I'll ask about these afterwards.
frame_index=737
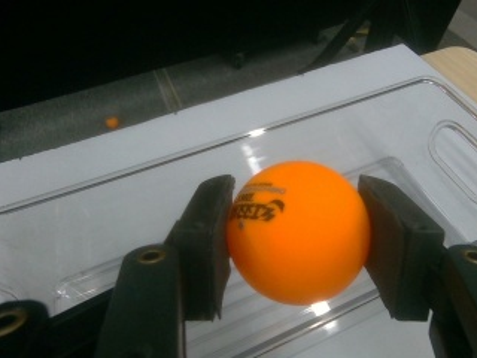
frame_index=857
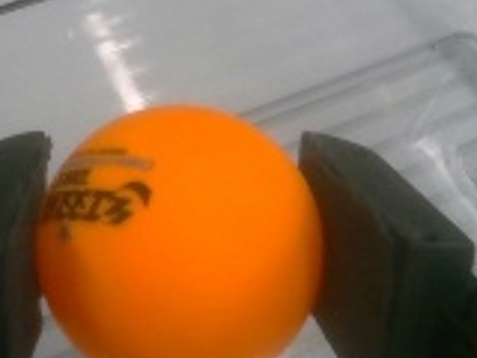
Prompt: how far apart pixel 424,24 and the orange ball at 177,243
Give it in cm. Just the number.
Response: 17.8

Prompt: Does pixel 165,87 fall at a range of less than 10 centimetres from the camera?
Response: no

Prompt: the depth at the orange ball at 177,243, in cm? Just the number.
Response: 6.7

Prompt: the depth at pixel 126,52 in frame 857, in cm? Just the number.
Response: 20.1

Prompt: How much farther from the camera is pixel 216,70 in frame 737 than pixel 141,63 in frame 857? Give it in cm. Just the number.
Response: 120.2

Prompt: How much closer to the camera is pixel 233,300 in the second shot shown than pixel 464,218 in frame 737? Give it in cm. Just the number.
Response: 14.0

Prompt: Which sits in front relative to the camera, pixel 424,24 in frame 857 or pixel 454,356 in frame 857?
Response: pixel 454,356 in frame 857

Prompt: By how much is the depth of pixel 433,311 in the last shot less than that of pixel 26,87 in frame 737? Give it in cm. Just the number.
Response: 109.8

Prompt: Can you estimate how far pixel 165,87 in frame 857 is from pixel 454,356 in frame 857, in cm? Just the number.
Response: 13.7

